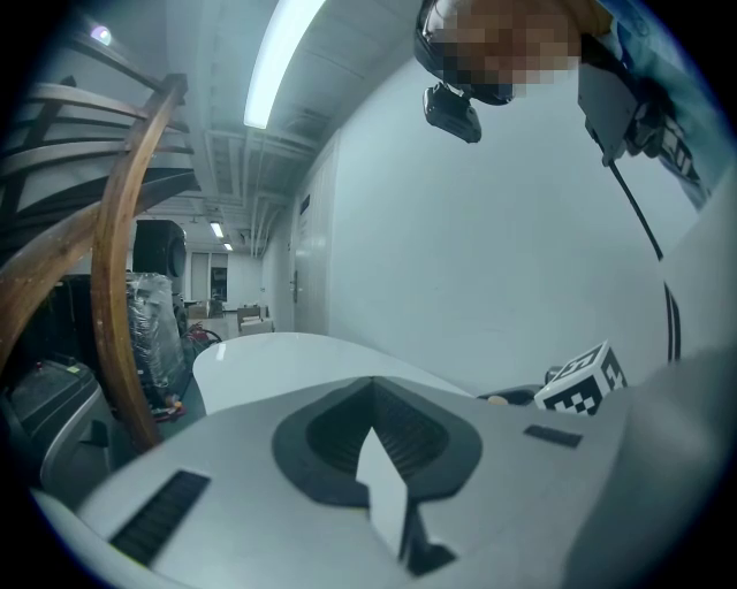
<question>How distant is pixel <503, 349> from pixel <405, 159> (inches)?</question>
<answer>Roughly 25.3 in.</answer>
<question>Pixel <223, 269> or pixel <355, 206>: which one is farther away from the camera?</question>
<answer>Pixel <223, 269>.</answer>
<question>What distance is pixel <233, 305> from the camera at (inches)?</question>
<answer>Roughly 132.6 in.</answer>
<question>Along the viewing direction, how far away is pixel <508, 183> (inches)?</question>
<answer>Roughly 11.1 in.</answer>
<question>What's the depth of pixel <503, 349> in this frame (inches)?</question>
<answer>Roughly 12.2 in.</answer>
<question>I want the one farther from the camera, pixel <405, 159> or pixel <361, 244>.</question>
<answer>Pixel <361, 244>.</answer>
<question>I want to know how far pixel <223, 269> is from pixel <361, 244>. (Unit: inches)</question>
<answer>Roughly 164.3 in.</answer>
